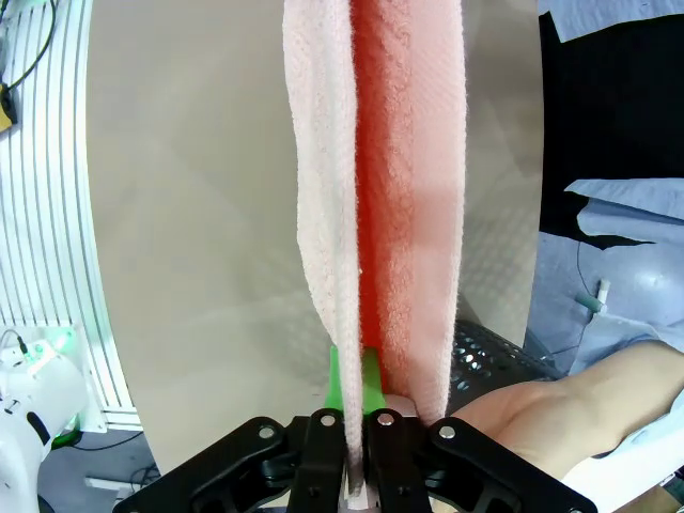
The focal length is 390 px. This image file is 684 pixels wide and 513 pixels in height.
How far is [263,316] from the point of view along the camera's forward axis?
476 millimetres

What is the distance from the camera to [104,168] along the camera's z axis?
395 mm

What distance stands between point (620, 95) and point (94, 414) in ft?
3.299

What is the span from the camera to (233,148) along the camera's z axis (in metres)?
0.416

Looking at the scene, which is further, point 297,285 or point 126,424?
point 126,424

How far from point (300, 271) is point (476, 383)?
0.242 meters

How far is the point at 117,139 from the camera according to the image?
389 millimetres

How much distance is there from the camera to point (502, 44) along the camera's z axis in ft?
1.399

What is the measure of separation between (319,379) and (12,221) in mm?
610

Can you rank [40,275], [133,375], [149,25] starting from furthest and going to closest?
1. [40,275]
2. [133,375]
3. [149,25]

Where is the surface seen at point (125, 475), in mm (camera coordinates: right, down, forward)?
(-1158, 1124, 1604)

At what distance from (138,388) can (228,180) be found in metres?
0.320

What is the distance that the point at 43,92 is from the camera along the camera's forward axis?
0.464 meters

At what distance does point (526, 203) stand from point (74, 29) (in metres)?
0.769

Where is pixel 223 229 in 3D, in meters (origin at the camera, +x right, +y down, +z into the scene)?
(-0.141, -0.040, 0.439)

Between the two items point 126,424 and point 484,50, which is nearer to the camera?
point 484,50

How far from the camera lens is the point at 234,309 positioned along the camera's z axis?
0.467 metres

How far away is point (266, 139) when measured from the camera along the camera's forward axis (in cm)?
42.0

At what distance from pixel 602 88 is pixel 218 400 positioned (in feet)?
2.141

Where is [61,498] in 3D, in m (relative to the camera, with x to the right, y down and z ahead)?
(-1.768, 1.474, 1.615)

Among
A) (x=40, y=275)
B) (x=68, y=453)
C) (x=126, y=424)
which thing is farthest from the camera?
(x=68, y=453)

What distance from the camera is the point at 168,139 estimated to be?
0.401 m

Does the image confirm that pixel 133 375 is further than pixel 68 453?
No
